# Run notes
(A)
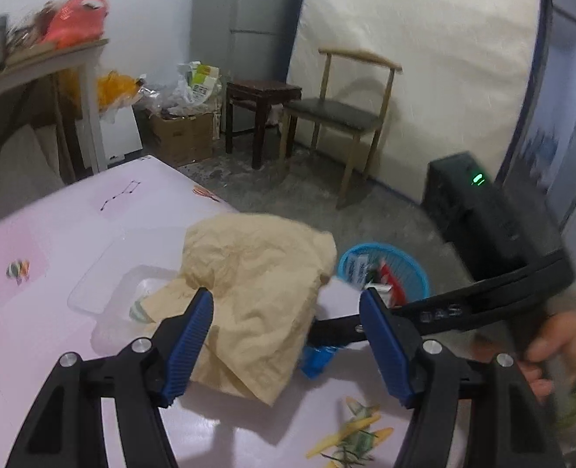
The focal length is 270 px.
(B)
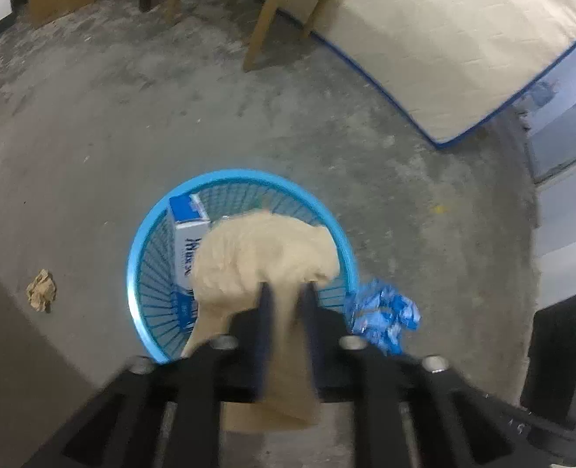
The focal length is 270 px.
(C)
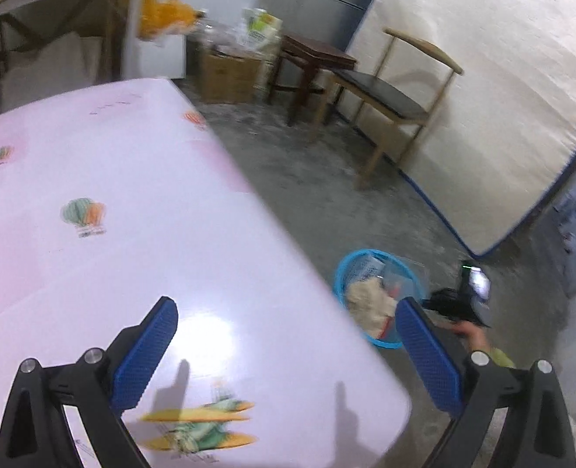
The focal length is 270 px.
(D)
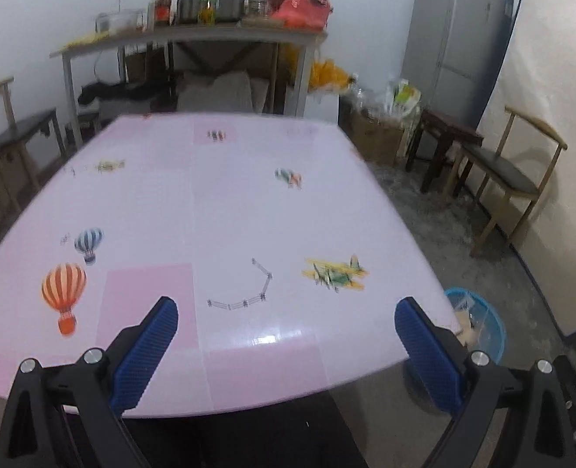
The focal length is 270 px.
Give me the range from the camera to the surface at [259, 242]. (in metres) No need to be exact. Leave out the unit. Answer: 0.3
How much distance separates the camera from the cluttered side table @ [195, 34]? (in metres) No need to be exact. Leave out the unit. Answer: 0.7
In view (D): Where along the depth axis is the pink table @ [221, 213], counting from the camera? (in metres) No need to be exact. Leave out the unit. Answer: 0.3
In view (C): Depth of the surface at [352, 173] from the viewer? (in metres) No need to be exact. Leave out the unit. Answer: 1.2
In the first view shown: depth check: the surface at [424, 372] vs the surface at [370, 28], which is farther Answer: surface at [370, 28]
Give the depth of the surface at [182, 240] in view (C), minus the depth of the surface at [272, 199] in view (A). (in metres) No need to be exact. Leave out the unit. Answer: -1.0
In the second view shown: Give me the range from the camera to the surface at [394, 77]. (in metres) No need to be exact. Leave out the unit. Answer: 0.8
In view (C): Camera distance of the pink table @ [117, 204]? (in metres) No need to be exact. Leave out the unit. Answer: 0.2
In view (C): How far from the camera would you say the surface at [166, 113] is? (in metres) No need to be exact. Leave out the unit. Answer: 0.3
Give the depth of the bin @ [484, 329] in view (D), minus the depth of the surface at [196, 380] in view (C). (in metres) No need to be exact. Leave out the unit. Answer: 0.4
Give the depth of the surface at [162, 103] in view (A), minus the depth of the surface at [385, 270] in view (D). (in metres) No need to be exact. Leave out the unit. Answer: 1.0
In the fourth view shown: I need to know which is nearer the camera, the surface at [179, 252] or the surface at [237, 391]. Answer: surface at [237, 391]
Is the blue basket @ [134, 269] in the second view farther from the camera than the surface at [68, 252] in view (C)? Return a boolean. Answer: True
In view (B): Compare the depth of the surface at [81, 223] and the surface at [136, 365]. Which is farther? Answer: surface at [81, 223]
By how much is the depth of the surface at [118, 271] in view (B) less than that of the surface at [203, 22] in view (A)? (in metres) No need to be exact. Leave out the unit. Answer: 1.0
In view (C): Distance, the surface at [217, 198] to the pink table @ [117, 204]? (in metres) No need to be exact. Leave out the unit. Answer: 0.1
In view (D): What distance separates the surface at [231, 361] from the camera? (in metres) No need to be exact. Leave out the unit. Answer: 0.2
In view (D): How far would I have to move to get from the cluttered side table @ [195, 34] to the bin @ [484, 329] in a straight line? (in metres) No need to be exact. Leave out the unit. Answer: 1.3
